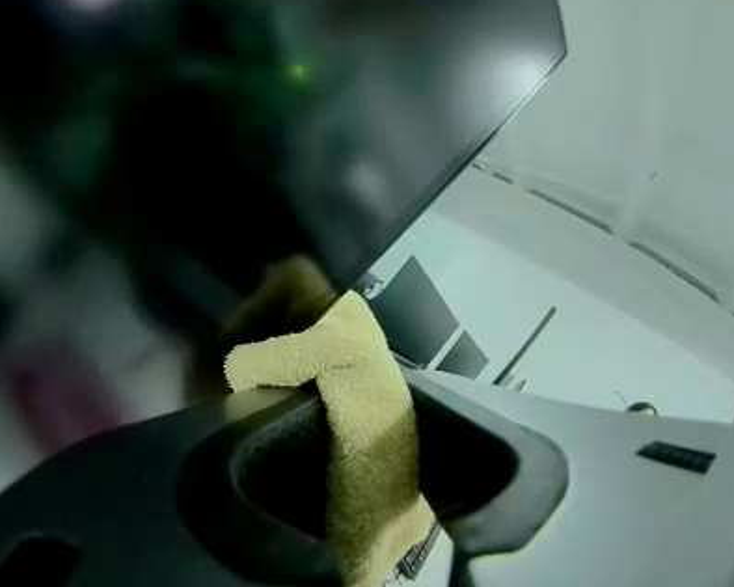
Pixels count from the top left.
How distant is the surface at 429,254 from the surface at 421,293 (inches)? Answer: ~114.2 inches
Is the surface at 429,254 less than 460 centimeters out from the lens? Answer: yes
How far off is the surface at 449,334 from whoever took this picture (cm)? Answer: About 116.0 centimeters.
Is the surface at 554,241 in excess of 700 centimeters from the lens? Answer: no
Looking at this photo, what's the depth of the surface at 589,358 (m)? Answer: Estimated at 2.489 meters.
